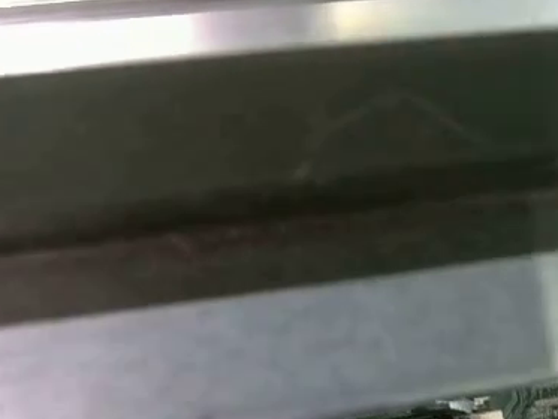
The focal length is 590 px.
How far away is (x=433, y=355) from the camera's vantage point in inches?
4.67

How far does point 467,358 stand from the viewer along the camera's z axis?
0.118 metres

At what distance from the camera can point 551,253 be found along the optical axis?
0.429ft

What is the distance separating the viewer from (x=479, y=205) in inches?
5.32

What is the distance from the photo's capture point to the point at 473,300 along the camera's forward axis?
0.124 metres

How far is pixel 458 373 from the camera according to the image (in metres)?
0.117
